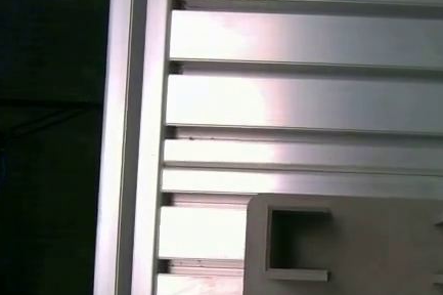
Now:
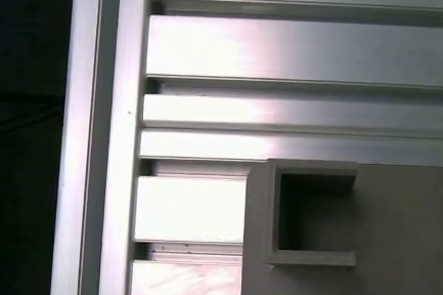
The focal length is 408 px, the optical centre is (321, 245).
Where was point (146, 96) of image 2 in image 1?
[166, 141]
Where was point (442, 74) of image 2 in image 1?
[406, 121]
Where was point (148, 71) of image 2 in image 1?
[168, 120]
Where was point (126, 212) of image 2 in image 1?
[151, 235]
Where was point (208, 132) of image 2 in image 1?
[216, 170]
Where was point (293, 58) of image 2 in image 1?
[286, 110]
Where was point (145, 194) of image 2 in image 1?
[166, 221]
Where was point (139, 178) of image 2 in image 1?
[161, 208]
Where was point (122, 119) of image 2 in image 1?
[147, 160]
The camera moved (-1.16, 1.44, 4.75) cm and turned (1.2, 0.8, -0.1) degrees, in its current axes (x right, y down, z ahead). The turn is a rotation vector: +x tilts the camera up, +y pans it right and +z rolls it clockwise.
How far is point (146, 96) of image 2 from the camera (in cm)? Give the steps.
In image 1: (166, 141)
Lens distortion: small
Corrected for the turn = (166, 141) rotated by (-1.2, -0.8, 0.1) degrees = (160, 149)
Shift in y = 149 - 96 = 53 px
Pixels from centre = 149 - 245 = -96 px
Depth = (focal length × move down - pixels from centre × move ahead) / shift = (408 × 1.44 - (-96) × 4.75) / 53 = (587.52 - (-456)) / 53 = 1043.52 / 53 = 19.7 cm
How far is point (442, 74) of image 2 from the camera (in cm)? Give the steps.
In image 1: (406, 121)
Lens distortion: small
Corrected for the turn = (406, 121) rotated by (-1.2, -0.8, 0.1) degrees = (400, 131)
Shift in y = 131 - 74 = 57 px
Pixels from centre = 131 - 245 = -114 px
Depth = (focal length × move down - pixels from centre × move ahead) / shift = (408 × 1.44 - (-114) × 4.75) / 57 = (587.52 - (-541.5)) / 57 = 1129.02 / 57 = 19.8 cm
